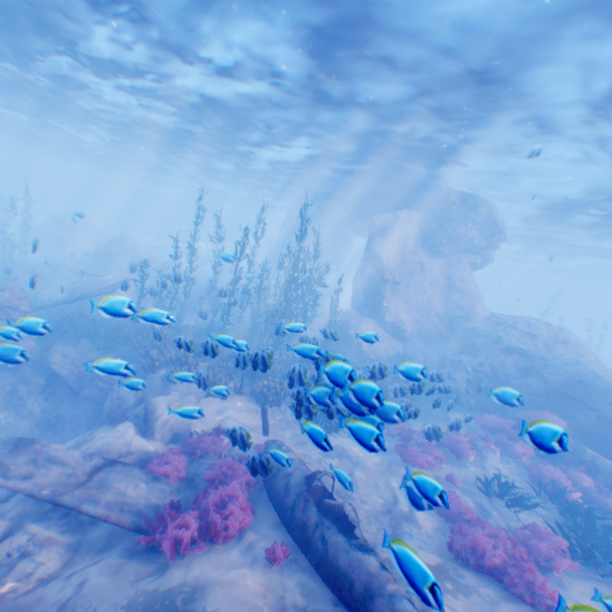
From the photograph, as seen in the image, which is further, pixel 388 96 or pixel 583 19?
pixel 388 96

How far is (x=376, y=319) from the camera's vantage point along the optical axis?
22.6 metres

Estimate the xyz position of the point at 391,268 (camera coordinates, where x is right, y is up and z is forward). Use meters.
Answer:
(5.11, 2.19, 21.70)

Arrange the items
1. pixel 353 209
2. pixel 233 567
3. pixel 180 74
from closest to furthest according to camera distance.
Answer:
pixel 233 567
pixel 180 74
pixel 353 209

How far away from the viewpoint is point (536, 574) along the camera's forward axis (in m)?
6.88

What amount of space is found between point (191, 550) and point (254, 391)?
26.1 feet

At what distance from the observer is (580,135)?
1408 centimetres

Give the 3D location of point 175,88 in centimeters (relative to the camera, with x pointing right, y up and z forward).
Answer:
(-647, 1071, 1820)

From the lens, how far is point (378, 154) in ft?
69.4

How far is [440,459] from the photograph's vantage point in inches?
487

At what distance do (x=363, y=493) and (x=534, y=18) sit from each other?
42.3 ft

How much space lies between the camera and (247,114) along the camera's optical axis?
19476mm

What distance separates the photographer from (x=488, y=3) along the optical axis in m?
9.01

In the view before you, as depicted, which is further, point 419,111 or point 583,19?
point 419,111

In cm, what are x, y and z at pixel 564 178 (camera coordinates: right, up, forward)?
(1292, 634, 1846)

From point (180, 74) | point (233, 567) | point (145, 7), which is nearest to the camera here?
point (233, 567)

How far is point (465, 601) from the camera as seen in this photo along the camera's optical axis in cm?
620

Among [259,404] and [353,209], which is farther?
[353,209]

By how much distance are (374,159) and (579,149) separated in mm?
10141

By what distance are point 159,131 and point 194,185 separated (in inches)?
954

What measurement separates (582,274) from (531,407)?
4582 centimetres

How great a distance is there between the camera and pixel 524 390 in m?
16.4

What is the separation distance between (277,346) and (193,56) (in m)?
12.6
